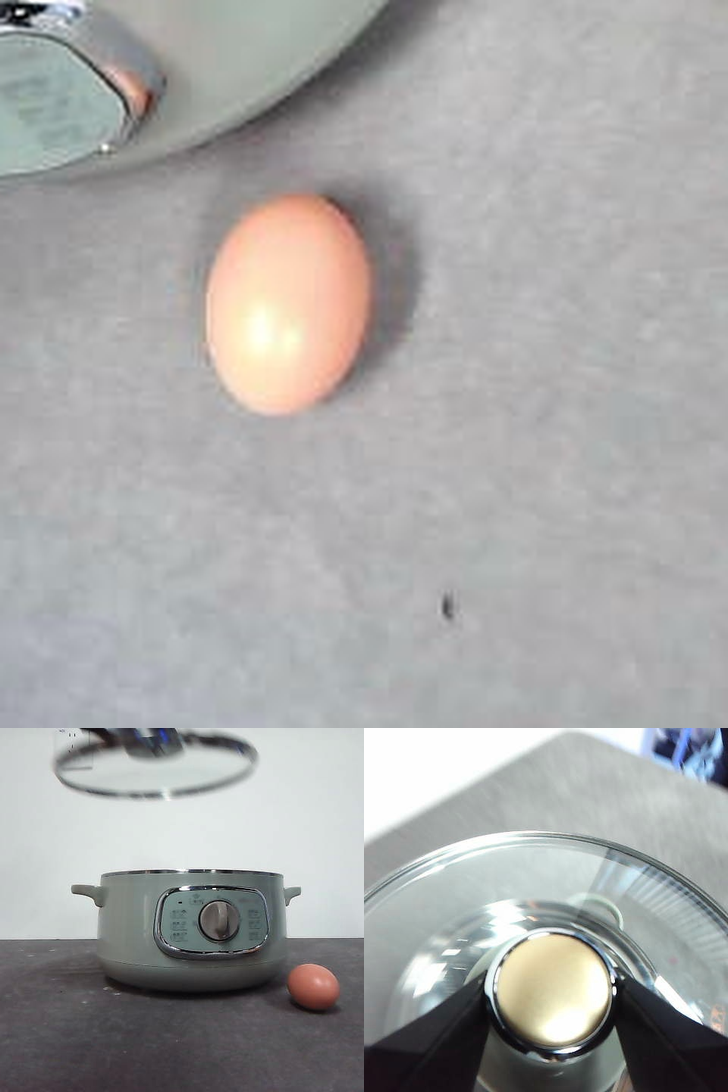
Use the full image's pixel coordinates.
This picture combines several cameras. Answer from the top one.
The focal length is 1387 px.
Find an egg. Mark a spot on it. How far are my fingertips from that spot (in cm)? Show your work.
Where the fingertips would meet: pixel (338, 458), depth ≈ 13.4 cm
Egg: pixel (288, 303), depth ≈ 35.1 cm
Forward = object depth - fingertip depth = 35.1 - 13.4 = 21.7 cm
Right of the fingertips ≈ -1.3 cm
Down from the fingertips ≈ 0.3 cm
Total distance = sqrt(forward^2 + right^2 + down^2) = sqrt(21.7^2 + (-1.3)^2 + 0.3^2) = 21.7 cm
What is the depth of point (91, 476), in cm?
38.6
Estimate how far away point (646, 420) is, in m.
0.356
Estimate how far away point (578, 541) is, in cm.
35.0
